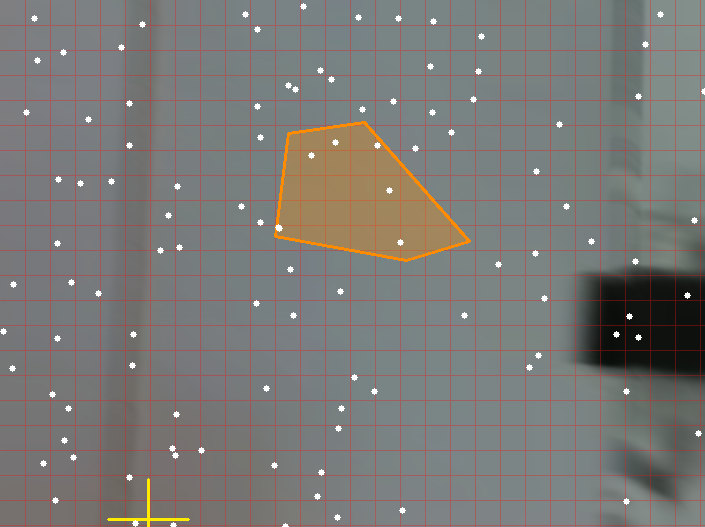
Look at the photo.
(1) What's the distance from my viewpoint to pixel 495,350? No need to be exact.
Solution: 72 centimeters.
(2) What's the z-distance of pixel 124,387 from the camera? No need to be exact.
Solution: 51 centimeters.
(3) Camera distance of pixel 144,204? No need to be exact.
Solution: 52 centimeters.
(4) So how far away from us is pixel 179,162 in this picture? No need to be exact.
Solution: 53 centimeters.
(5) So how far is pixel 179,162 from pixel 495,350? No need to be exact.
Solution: 24 centimeters.
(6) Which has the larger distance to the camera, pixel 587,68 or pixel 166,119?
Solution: Pixel 587,68.
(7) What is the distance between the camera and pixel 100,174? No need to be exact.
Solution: 50 centimeters.
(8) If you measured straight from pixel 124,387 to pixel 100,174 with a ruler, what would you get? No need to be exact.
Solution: 7 centimeters.
